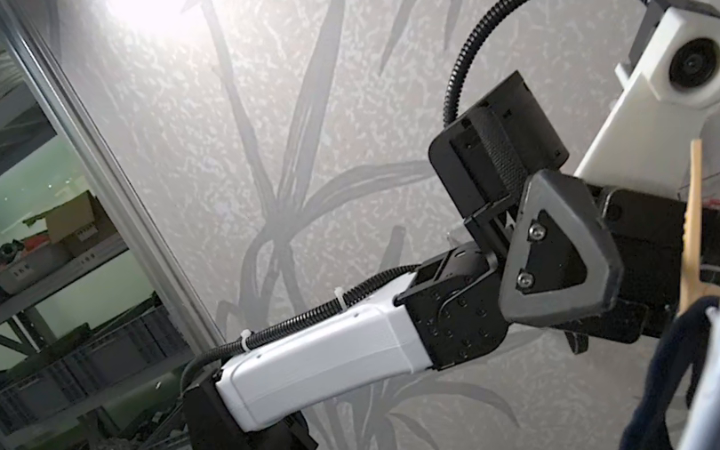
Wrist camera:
In this picture, how far from the camera is the surface at (x=652, y=292) in metres?
~0.281 m
does the surface at (x=228, y=222) exceed 2 m in distance from the camera
nope
Range to the surface at (x=427, y=338) in metres?
~0.393 m
Estimate how far from the lens the surface at (x=365, y=76) is. I need it in metres.
~0.740 m
What distance is the surface at (x=329, y=358) from the camera at in metres?
~0.429 m
Determine whether the surface at (x=321, y=187) is located at a distance greater than 1 m from the camera.
nope
At what distance from the camera does the surface at (x=440, y=433) appear in metres?
~0.829 m
How far is the surface at (x=365, y=76) located from the surface at (x=228, y=222) in metres?
~0.257 m
